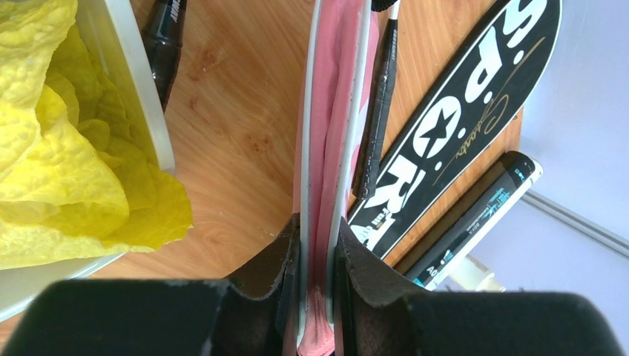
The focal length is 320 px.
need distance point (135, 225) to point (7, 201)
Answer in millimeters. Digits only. 43
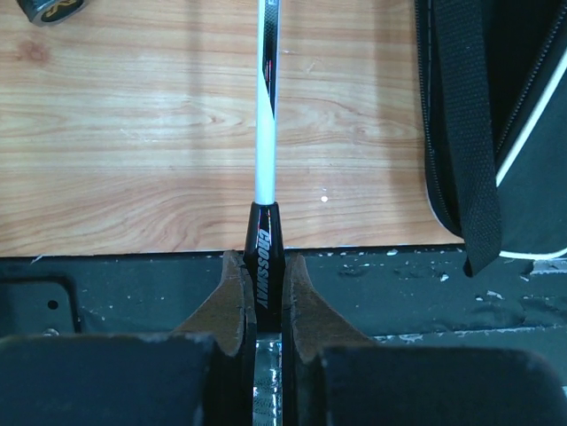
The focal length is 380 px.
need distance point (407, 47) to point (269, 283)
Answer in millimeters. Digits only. 180
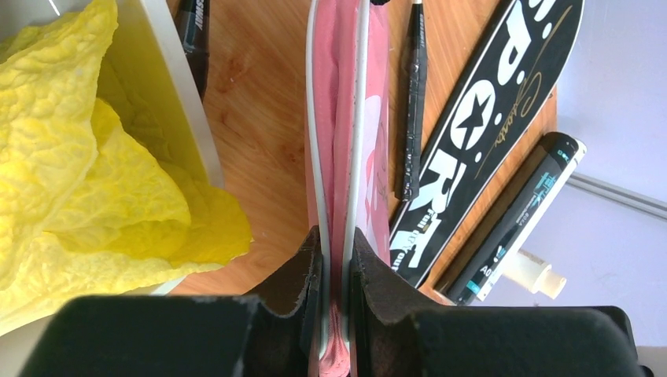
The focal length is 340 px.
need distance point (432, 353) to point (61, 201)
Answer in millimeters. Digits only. 118
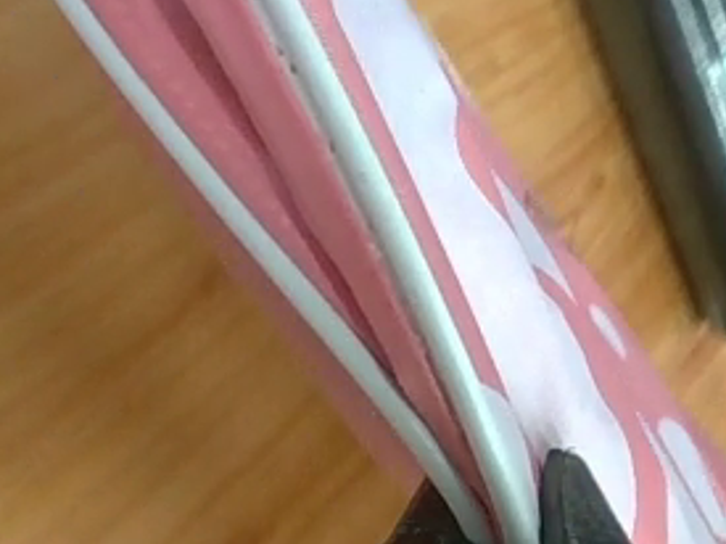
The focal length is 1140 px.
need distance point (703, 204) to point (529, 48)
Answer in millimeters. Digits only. 115
